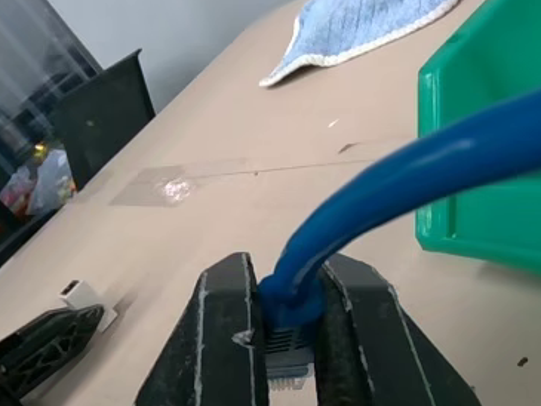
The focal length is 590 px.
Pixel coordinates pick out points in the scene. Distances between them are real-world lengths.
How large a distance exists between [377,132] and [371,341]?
29.5 centimetres

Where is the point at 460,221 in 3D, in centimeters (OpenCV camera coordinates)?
(6.1, 0.6, 19.3)

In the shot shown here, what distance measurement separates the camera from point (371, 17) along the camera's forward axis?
509 mm

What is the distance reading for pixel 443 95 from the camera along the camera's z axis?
191 millimetres

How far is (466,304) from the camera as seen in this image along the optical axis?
0.207 m

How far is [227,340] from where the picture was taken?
6.9 cm

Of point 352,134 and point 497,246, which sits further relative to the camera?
point 352,134

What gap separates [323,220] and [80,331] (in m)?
0.317

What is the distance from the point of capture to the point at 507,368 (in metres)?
0.178

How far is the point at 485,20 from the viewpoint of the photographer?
203 millimetres

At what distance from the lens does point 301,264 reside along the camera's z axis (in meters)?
0.071

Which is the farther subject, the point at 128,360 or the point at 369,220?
the point at 128,360

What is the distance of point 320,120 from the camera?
1.399ft

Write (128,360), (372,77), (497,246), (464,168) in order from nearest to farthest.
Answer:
(464,168) → (497,246) → (128,360) → (372,77)

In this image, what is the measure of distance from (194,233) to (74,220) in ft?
0.901

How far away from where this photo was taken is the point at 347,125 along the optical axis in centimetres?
39.1

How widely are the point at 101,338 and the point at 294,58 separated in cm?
31.1

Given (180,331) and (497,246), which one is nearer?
(180,331)

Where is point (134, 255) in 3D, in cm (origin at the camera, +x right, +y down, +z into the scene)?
(-10.4, 4.0, 44.1)

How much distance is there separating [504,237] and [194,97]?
590 mm

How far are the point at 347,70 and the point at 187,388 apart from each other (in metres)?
0.437

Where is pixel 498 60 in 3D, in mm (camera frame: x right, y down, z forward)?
(77, -49, 205)

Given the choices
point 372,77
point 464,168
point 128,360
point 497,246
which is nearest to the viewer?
point 464,168
